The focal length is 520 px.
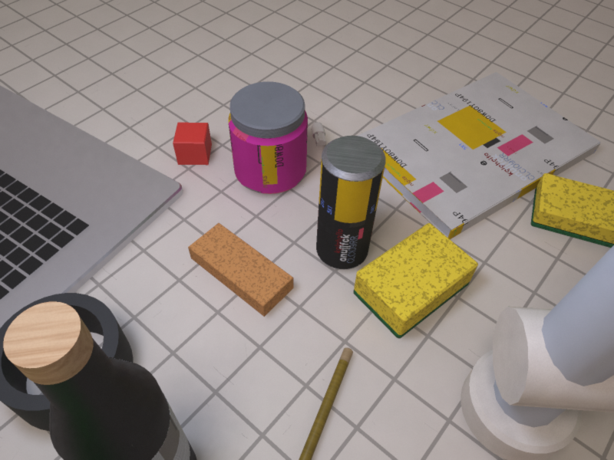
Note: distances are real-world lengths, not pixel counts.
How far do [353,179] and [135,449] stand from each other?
0.244 m

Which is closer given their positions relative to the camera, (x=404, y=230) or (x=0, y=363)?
(x=0, y=363)

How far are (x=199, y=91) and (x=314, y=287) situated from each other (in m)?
0.338

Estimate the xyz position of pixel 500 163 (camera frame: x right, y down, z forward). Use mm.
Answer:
(220, -75, 587)

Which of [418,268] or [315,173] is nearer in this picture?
[418,268]

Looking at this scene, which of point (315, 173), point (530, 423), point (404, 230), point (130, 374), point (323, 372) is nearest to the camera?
point (130, 374)

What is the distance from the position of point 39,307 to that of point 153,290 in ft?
0.910

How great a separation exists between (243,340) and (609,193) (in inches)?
16.13

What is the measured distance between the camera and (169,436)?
30.4cm

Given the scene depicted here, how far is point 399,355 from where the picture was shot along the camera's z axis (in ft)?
1.499

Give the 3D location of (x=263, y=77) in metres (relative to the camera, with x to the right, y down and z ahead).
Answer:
(-0.059, -0.209, 0.706)

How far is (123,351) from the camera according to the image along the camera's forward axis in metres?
0.421

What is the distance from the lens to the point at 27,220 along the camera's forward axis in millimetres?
527

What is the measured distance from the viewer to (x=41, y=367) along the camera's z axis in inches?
7.98

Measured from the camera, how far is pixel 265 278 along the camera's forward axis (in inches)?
18.86

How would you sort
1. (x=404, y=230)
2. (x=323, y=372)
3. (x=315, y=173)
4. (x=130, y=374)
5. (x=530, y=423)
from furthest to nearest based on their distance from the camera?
(x=315, y=173)
(x=404, y=230)
(x=323, y=372)
(x=530, y=423)
(x=130, y=374)

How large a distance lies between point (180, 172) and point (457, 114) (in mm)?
344

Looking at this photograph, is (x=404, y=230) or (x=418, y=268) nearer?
(x=418, y=268)

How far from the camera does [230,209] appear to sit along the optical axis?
1.830ft

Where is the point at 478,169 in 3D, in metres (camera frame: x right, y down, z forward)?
(0.193, -0.068, 0.580)

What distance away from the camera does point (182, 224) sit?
21.41 inches

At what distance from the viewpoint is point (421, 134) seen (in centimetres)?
61.5

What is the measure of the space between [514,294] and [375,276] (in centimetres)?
14.4
